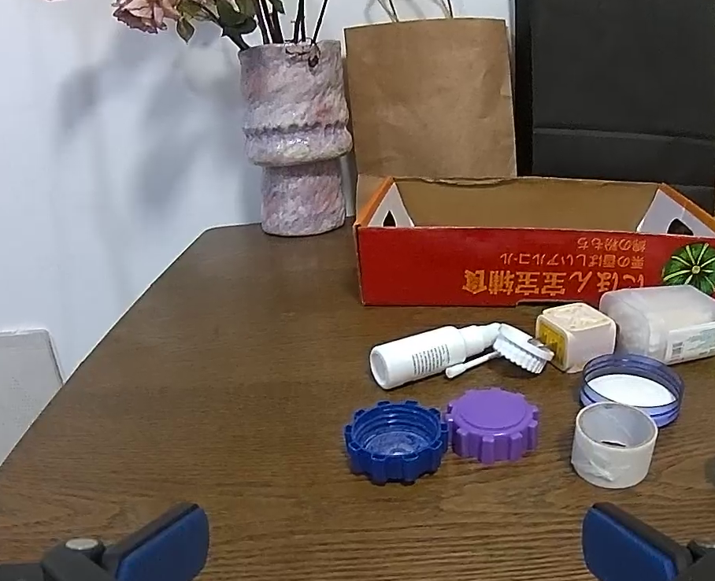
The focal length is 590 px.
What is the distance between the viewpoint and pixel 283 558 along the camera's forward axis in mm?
247

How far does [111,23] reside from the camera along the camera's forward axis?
758 millimetres

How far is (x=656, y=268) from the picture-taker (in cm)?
45.0

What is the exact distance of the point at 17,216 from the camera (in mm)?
872

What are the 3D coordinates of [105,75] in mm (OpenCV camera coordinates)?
(-378, -331, 786)

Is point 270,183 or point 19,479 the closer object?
point 19,479

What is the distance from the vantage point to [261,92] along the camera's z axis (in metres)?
0.667

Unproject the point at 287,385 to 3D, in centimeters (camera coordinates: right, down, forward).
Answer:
(-4.8, 6.5, 39.9)

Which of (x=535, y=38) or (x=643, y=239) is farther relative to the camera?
(x=535, y=38)

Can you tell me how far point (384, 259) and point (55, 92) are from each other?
2.137 ft

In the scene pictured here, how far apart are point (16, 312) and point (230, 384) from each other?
752mm

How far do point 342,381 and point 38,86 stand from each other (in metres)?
0.748

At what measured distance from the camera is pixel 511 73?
2.400 feet

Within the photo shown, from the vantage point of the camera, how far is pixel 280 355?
44.1cm

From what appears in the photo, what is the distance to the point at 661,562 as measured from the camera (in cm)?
9.0

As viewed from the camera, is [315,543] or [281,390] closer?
[315,543]

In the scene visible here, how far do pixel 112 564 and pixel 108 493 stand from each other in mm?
234
